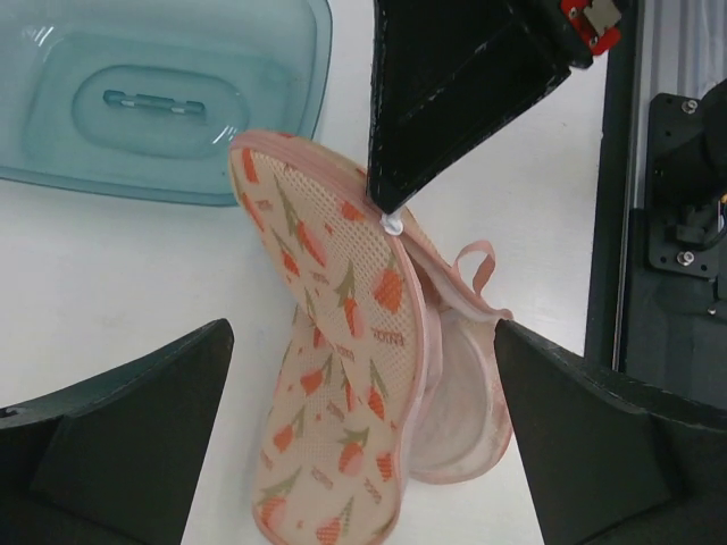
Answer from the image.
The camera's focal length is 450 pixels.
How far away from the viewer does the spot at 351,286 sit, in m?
0.227
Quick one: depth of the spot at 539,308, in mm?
424
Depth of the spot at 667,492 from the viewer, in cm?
6.4
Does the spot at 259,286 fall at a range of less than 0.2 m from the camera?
Nope
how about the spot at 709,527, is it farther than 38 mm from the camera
Yep
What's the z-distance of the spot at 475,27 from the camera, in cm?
14.2
